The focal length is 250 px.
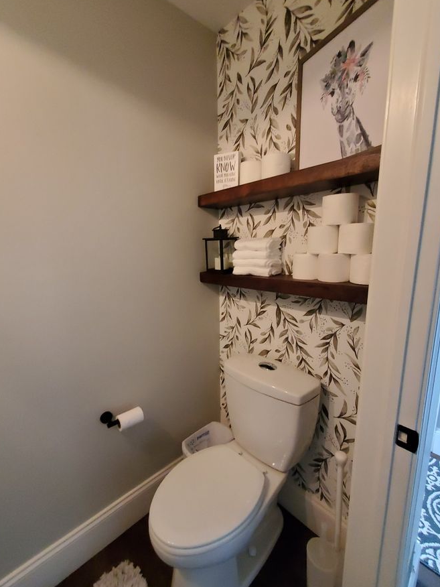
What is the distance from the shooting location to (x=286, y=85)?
3.57 ft

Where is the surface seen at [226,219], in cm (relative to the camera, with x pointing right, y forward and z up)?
(3, 145, 43)

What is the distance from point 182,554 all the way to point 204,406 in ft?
2.51

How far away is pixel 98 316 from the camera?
1088 mm

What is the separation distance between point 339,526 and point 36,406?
1.26 meters

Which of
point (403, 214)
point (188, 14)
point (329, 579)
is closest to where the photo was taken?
point (403, 214)

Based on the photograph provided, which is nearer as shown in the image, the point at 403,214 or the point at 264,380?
the point at 403,214

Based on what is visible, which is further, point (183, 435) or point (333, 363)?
point (183, 435)

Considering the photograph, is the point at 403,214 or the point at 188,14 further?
the point at 188,14

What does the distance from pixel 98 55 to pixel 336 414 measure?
1778 millimetres

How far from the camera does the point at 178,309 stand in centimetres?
136

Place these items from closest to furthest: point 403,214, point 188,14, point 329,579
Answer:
1. point 403,214
2. point 329,579
3. point 188,14

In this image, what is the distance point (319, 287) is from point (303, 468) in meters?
0.96

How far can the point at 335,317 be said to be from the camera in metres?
1.06

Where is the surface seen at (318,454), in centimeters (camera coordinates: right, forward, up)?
(46, 121, -76)

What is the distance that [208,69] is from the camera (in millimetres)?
1302

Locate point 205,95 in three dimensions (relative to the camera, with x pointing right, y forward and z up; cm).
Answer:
(-8, 131, 106)

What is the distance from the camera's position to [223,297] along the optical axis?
153 centimetres

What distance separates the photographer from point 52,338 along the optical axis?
3.23 feet

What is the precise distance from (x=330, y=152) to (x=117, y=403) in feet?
4.67

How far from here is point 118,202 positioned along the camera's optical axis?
1079 mm

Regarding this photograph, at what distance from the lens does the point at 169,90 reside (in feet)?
3.83

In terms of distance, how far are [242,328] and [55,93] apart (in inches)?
51.4
